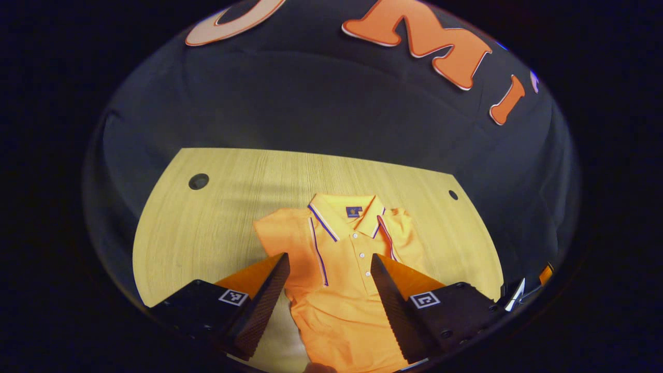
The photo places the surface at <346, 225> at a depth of 337 millimetres.
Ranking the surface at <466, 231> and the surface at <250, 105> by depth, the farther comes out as the surface at <466, 231>.
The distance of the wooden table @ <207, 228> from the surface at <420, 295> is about 352 millimetres.
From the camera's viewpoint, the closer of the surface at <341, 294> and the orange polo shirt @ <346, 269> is the surface at <341, 294>.
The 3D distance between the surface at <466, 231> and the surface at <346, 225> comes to 460 millimetres.
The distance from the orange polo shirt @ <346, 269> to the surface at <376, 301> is 96 millimetres.
